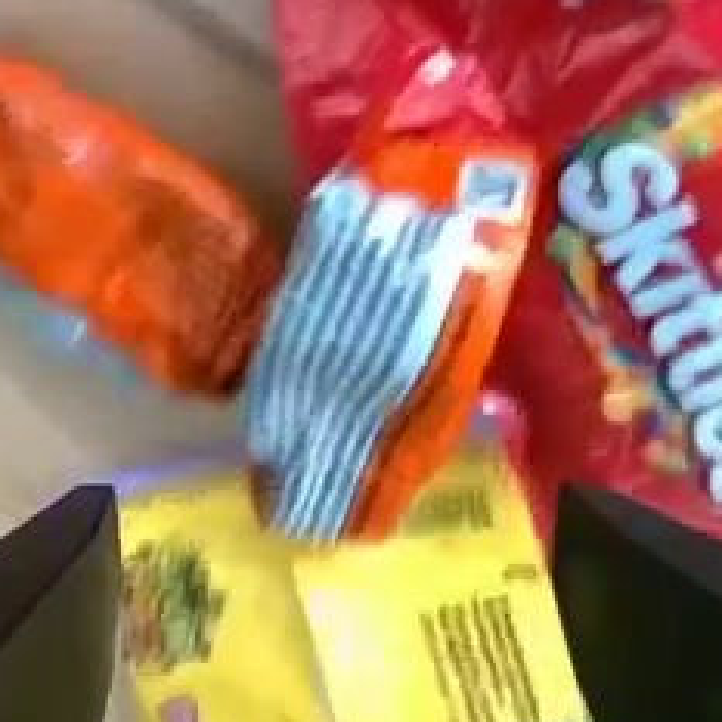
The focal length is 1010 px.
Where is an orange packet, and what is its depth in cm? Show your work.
Position in the image: (75, 206)
Edge pixels: (14, 277), (131, 116)
Apparent span = sqrt((131 - 14)^2 + (277 - 116)^2) = 199 px
Actual span: about 2.9 cm
Depth = focal length * actual span / apparent span = 1010 * 2.9 / 199 = 14.7 cm
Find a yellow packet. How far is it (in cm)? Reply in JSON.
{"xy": [361, 649], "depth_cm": 16.9}
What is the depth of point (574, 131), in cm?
13.7
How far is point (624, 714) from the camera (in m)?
0.089
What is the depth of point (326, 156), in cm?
13.9
